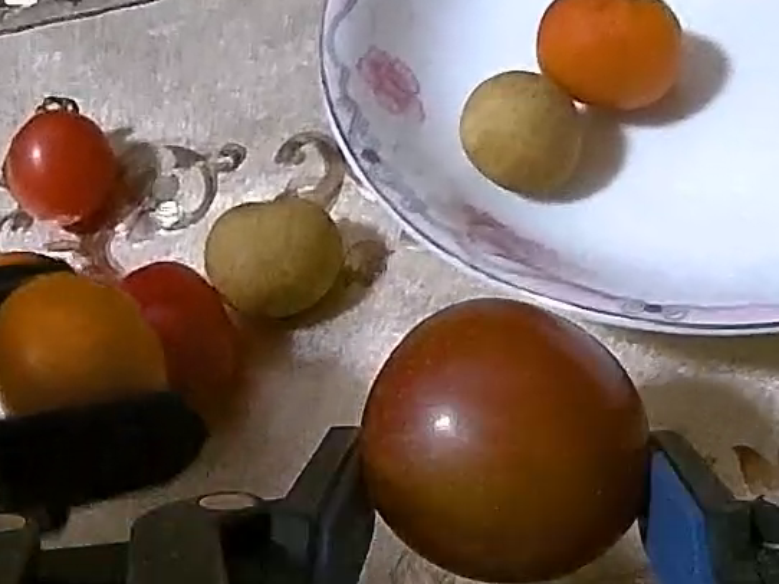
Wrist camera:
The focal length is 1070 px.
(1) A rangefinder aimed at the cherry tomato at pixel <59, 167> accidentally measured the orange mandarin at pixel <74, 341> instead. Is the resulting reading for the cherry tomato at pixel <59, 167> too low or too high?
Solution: Too low
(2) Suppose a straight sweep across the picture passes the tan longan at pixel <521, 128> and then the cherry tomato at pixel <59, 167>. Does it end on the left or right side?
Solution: Left
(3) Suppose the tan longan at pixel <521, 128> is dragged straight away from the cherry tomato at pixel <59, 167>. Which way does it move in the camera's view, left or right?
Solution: Right
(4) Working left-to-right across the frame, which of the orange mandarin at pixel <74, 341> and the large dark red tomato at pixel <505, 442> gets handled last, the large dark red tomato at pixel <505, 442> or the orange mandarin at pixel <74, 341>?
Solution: The large dark red tomato
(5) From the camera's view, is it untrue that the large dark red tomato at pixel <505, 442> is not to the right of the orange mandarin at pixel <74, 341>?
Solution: Yes
